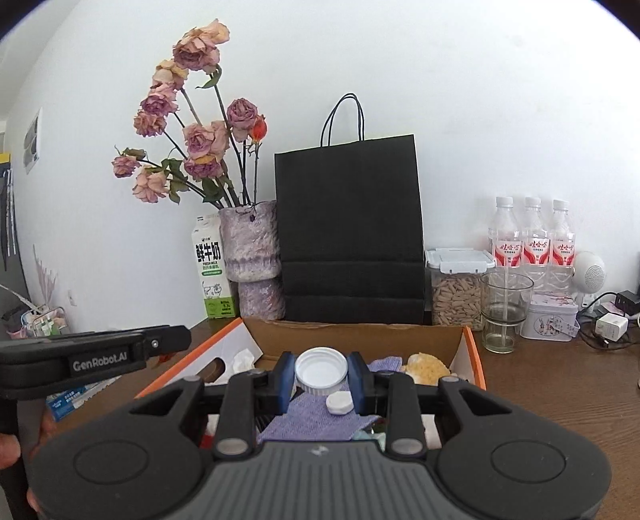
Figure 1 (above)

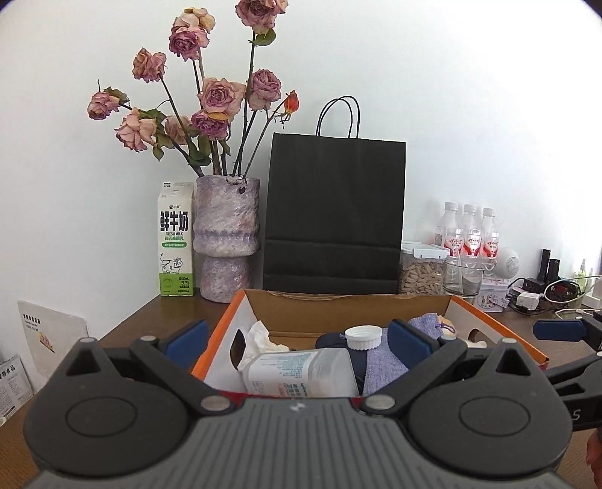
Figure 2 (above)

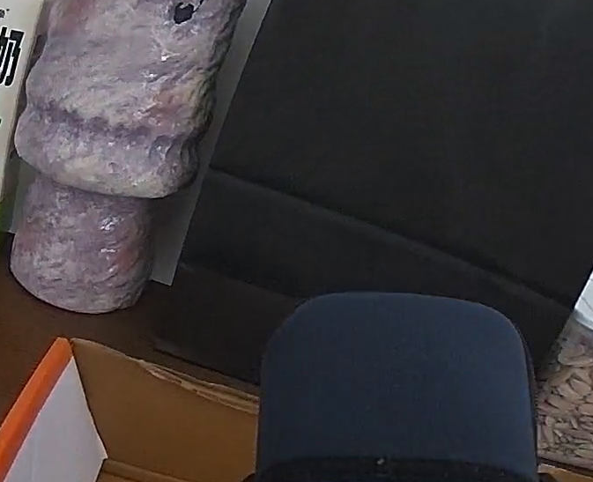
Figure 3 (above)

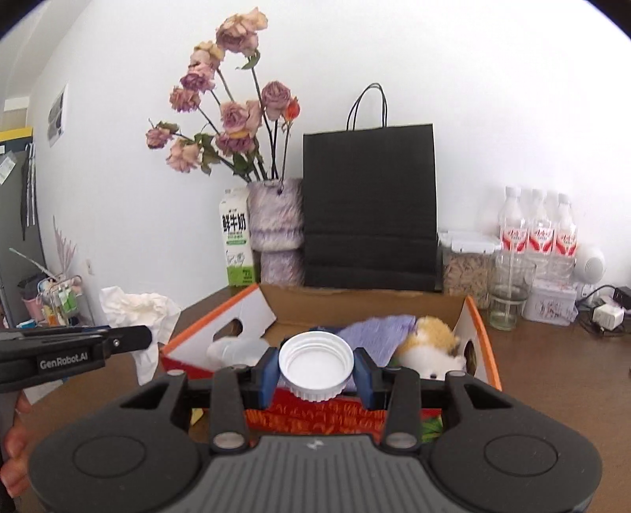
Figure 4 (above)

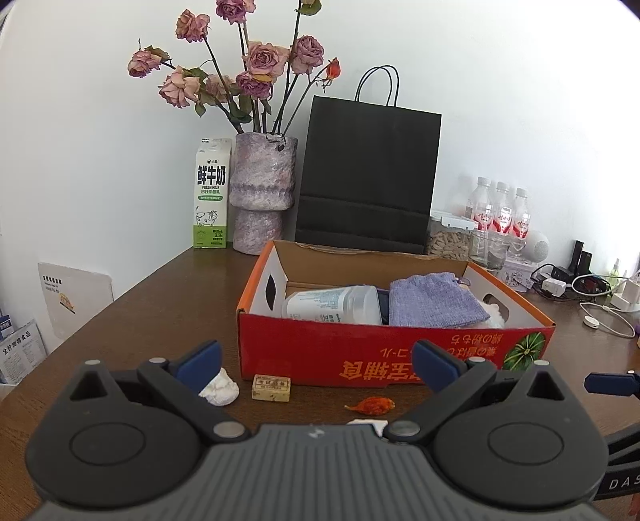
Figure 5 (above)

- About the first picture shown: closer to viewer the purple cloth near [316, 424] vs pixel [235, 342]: the purple cloth near [316, 424]
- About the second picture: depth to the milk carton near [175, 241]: 21 inches
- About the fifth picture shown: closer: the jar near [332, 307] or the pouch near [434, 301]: the jar
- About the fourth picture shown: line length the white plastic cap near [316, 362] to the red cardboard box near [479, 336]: 9 inches
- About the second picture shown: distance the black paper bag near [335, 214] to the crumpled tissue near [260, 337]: 11 inches
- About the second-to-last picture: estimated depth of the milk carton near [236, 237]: 26 inches
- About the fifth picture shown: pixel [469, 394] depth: 3 inches
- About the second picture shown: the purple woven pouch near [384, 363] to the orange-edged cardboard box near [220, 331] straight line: 6 inches
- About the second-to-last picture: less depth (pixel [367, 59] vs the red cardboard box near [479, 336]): the red cardboard box near [479, 336]
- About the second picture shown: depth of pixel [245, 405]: 2 inches
